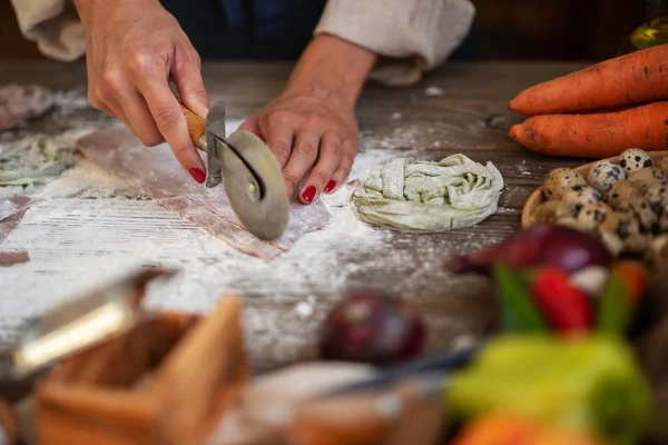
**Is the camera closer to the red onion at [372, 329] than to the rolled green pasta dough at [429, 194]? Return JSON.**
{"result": true}

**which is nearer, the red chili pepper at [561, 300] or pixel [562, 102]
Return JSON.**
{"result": "red chili pepper at [561, 300]"}

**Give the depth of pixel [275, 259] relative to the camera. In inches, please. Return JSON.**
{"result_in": 36.1}

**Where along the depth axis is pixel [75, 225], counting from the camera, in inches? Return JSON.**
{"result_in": 39.3}

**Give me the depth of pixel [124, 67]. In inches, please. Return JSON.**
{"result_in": 39.5}

